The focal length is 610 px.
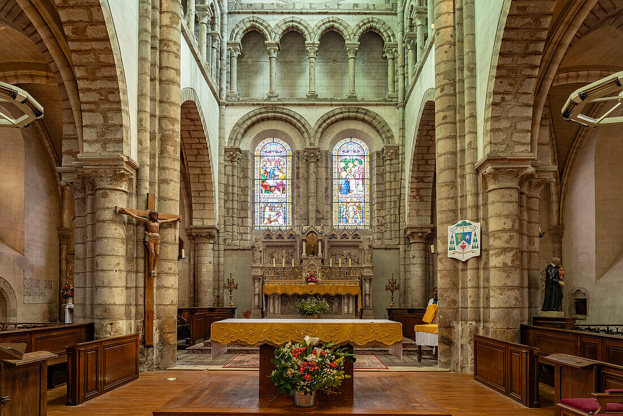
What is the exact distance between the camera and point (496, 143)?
35.8 ft

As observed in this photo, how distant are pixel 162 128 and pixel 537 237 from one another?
7.69 meters

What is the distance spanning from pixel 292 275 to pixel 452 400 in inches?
435

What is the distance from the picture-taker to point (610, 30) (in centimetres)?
1389

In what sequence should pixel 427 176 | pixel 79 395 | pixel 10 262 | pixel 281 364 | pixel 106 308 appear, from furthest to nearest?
pixel 427 176
pixel 10 262
pixel 106 308
pixel 79 395
pixel 281 364

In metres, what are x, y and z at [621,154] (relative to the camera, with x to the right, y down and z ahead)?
(8.76, -1.51, 17.22)

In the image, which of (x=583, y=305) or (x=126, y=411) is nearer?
(x=126, y=411)

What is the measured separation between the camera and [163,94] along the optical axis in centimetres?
1250

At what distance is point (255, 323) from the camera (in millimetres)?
8211

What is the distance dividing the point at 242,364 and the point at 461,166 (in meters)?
5.97

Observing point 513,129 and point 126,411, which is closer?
point 126,411

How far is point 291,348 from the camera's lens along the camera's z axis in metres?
7.00

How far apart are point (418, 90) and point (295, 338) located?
1216cm

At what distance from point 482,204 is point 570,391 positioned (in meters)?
5.00

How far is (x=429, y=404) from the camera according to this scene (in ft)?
23.3

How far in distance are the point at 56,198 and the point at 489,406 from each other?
1529cm

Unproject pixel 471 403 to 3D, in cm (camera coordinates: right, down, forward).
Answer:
(224, 274, 853)

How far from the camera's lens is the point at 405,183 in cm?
2084

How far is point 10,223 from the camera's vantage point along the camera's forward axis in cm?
1717

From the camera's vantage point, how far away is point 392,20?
21875 millimetres

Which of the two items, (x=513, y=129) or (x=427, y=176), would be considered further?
(x=427, y=176)

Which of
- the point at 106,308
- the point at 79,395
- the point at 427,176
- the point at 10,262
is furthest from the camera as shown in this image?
the point at 427,176

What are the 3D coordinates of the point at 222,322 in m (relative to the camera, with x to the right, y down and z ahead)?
(-1.23, 1.59, 8.43)
